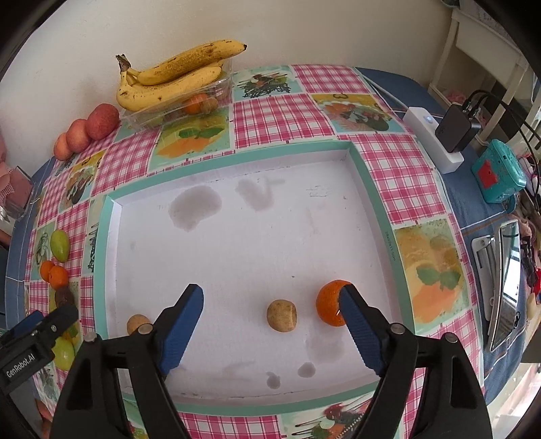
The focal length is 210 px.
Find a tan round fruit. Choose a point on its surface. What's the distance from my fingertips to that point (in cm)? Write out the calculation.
Where the fingertips would meet: pixel (271, 289), depth ~ 12.9 cm
Tan round fruit: pixel (282, 315), depth ~ 14.6 cm
Ahead = object depth - fingertip depth = 14.6 - 12.9 = 1.7 cm
Right of the fingertips ~ 0.8 cm
Down from the fingertips ~ 2.6 cm
Distance = sqrt(ahead**2 + right**2 + down**2) = sqrt(1.7**2 + 0.8**2 + 2.6**2) = 3.2 cm
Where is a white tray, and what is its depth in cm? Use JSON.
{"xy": [355, 158], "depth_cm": 19.1}
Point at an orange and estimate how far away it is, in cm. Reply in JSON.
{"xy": [328, 307], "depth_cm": 14.1}
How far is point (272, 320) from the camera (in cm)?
14.8
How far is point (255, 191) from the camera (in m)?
0.21
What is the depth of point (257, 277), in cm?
17.8
